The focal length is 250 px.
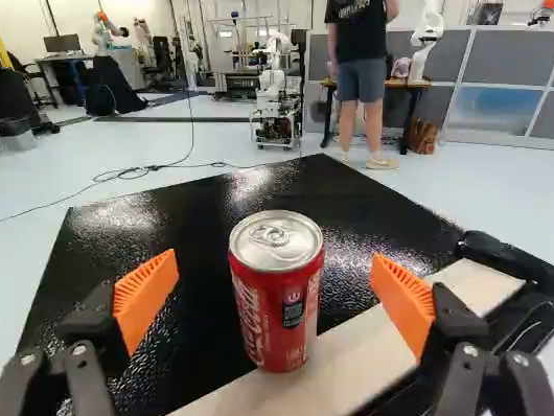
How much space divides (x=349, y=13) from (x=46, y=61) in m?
6.50

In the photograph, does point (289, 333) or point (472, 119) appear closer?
point (289, 333)

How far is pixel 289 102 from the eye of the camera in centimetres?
290.2

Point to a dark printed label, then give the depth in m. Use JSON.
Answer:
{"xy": [293, 309], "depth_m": 0.140}

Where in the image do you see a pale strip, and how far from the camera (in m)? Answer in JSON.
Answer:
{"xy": [359, 355], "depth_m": 0.187}

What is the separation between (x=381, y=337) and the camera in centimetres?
19.9

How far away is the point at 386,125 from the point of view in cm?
317.1

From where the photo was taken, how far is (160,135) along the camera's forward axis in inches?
138.45

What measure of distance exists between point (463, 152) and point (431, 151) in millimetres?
388

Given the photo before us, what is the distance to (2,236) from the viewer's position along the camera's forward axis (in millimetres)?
1570

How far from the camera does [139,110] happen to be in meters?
4.92

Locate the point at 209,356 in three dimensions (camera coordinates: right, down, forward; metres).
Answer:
(-0.051, 0.112, 0.189)

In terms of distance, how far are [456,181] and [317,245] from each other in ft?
8.58

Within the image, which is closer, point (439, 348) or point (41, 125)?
point (439, 348)

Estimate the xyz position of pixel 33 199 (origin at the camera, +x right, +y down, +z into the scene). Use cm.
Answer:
(-198.1, -7.2, 199.6)

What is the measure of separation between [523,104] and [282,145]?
2.69 m

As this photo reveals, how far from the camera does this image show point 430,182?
7.244 feet

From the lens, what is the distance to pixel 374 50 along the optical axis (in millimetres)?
1999

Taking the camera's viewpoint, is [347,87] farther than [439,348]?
Yes
